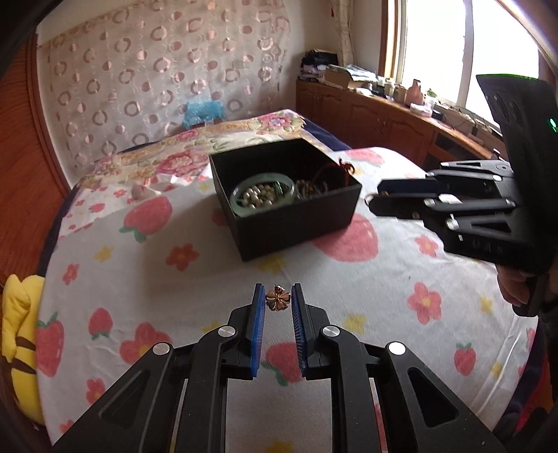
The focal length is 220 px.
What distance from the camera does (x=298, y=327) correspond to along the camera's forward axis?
9.0 centimetres

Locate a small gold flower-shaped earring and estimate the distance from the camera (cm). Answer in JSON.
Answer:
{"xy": [278, 300], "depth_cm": 12.7}

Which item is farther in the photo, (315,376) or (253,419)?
(253,419)

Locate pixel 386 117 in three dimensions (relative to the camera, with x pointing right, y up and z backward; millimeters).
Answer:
(732, 807, -1150)

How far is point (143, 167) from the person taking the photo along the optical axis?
916 mm

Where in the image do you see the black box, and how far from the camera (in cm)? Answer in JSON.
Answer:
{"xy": [289, 223], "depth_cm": 18.7}

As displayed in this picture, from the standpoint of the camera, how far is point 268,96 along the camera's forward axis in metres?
1.77

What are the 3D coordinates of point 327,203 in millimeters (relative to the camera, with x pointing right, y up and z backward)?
(45, 30, -190)

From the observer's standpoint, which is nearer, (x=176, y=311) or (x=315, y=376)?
(x=315, y=376)

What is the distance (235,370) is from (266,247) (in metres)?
0.14

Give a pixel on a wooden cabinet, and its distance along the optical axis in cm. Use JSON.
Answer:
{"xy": [384, 118], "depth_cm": 117.5}

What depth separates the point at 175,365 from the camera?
0.200ft

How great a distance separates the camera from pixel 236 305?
0.17 meters

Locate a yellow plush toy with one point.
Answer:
(21, 328)

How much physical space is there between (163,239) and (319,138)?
1081mm

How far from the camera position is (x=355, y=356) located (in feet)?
0.21

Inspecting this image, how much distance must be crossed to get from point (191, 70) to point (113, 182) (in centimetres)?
129.9

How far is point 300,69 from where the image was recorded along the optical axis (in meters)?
1.70

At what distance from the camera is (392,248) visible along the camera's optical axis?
0.700 feet

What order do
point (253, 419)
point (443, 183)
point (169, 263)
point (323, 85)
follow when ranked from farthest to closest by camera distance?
point (323, 85)
point (169, 263)
point (443, 183)
point (253, 419)

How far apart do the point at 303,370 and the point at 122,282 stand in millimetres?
205

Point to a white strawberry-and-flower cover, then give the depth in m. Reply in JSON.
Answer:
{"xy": [349, 279], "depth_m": 0.189}

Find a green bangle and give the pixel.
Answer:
(262, 195)
